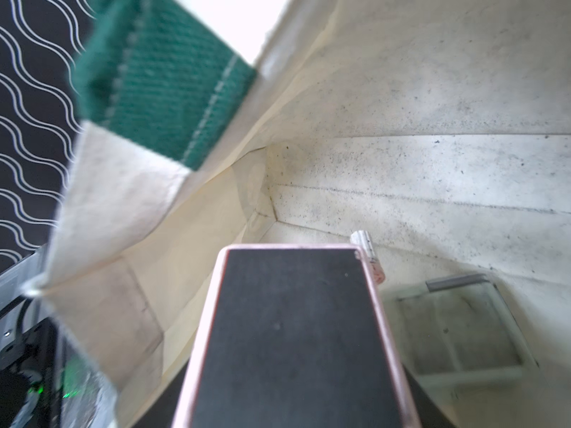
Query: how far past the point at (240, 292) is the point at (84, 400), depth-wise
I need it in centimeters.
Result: 19 centimetres
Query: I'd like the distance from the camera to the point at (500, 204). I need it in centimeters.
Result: 16 centimetres
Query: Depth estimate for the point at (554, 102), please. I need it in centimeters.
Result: 13 centimetres
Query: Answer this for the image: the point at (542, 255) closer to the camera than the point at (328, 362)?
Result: no
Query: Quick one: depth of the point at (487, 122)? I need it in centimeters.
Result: 15 centimetres
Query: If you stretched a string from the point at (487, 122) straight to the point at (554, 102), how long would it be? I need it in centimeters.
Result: 3 centimetres
